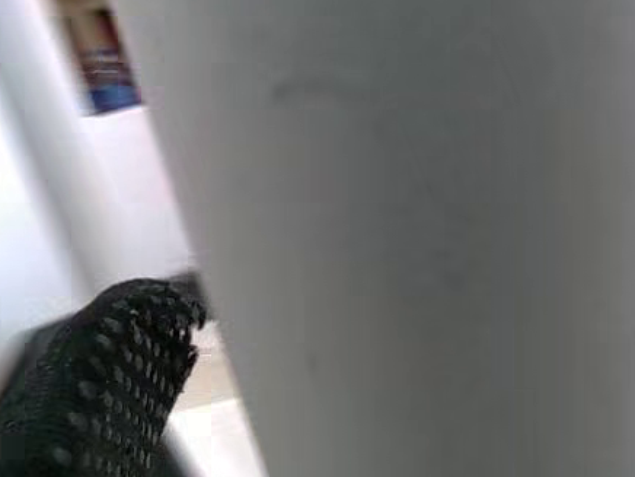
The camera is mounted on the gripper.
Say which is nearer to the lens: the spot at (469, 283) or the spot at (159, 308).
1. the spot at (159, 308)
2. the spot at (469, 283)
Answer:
2. the spot at (469, 283)
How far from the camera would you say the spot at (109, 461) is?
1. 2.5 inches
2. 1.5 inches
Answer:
1. 2.5 inches
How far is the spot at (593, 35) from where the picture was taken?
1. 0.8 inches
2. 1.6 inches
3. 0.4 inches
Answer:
2. 1.6 inches
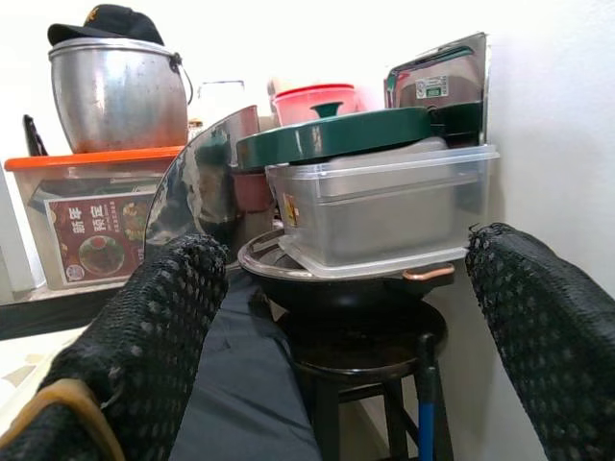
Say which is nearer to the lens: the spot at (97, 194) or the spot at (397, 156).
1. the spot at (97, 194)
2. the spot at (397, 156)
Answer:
2. the spot at (397, 156)
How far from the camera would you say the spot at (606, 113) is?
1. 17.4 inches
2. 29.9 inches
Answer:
1. 17.4 inches
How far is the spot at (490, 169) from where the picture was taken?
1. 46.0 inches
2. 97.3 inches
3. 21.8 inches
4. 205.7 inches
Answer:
3. 21.8 inches
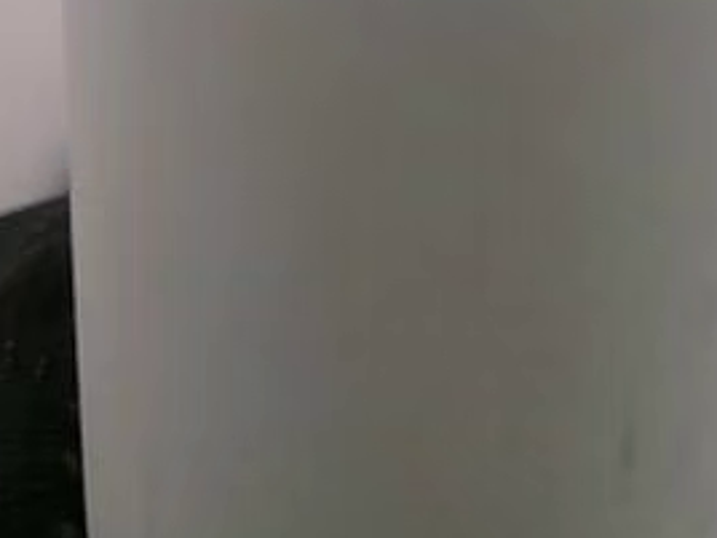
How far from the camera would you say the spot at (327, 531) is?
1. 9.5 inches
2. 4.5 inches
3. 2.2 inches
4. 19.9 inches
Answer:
3. 2.2 inches
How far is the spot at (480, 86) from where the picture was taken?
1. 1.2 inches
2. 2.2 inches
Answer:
2. 2.2 inches
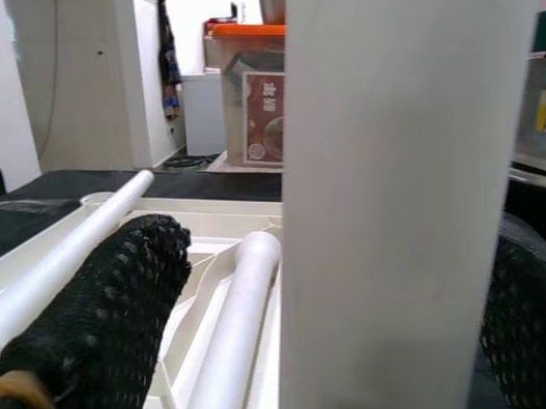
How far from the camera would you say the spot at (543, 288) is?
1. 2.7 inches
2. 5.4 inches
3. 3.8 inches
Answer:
1. 2.7 inches
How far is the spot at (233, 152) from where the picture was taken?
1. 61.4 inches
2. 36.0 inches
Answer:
2. 36.0 inches
